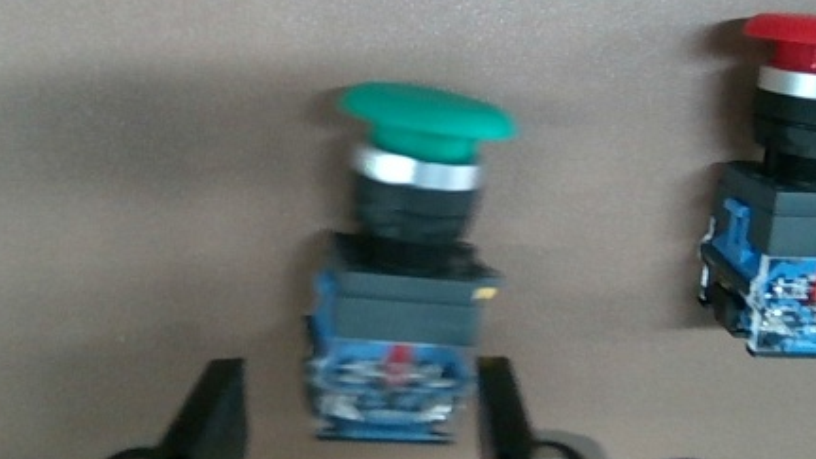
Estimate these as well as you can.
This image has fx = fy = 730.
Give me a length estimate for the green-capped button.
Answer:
36mm
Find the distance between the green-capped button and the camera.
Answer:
156mm
